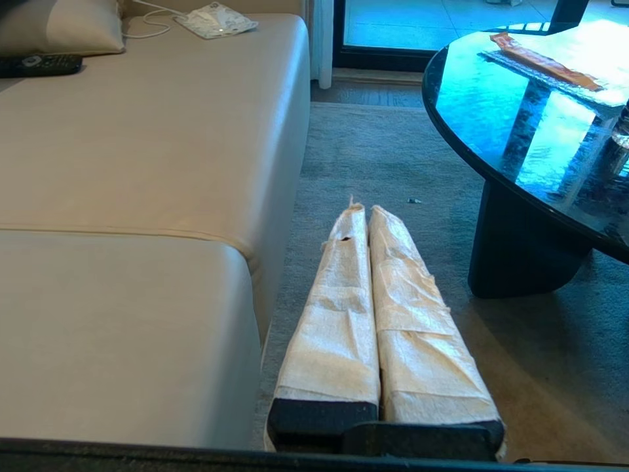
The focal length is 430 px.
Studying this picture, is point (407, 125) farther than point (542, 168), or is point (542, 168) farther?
point (407, 125)

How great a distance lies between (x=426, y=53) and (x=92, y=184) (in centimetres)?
167.6

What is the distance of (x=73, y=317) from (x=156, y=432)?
145mm

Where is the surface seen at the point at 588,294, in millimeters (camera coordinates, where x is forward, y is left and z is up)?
(953, -632, -134)

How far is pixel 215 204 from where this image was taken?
520 mm

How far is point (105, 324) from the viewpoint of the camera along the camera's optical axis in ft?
1.255

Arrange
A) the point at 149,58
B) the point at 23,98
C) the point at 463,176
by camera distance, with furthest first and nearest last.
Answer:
the point at 463,176 > the point at 149,58 > the point at 23,98

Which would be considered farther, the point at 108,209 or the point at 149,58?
the point at 149,58

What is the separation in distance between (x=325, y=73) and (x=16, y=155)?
51.76 inches

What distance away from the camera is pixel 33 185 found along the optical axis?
1.784ft

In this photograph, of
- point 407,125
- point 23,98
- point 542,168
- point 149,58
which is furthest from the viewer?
point 407,125

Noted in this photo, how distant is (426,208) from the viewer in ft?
3.855

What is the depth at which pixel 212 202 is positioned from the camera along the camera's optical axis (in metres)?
0.522

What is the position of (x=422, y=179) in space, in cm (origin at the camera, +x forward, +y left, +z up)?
(128.0, -32.9, 17.1)

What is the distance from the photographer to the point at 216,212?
511 mm

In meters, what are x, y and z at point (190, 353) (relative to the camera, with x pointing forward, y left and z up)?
(0.366, 0.107, -0.101)

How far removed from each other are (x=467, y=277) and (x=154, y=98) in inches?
29.85

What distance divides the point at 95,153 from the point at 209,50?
361 millimetres

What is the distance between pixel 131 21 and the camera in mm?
946

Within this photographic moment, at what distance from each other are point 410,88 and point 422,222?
83.7 centimetres

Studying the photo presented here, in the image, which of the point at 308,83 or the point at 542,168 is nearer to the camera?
the point at 542,168

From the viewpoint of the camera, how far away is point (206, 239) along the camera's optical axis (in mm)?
478

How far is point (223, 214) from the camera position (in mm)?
510
